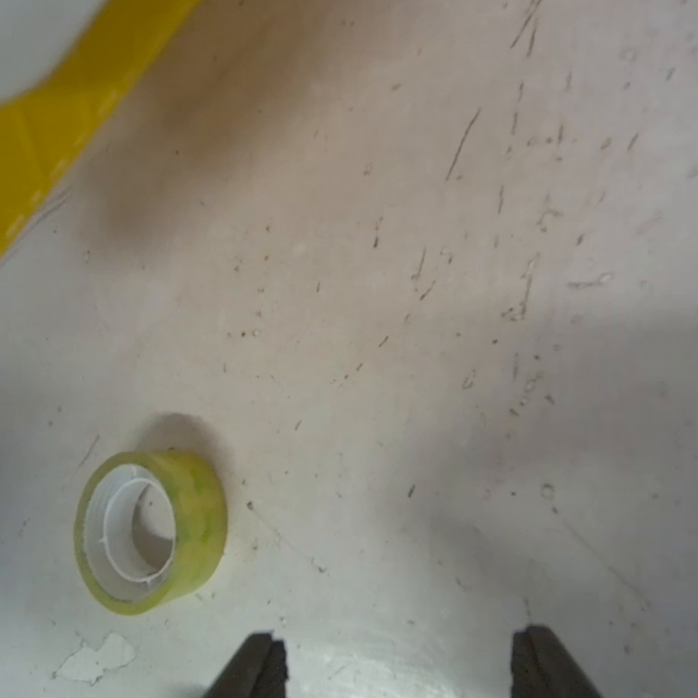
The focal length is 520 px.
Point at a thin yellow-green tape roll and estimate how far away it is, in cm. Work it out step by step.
Position in the image: (150, 513)
Opposite edges: (74, 534), (226, 531)
Apparent size = √((226 - 74)² + (534 - 531)²) = 152 px
Physical size ≈ 4.6 cm
Depth = focal length · physical size / apparent size = 520 · 4.6 / 152 = 15.7 cm
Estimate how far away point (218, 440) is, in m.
0.162
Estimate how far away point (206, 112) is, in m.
0.178
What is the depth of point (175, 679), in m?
0.157
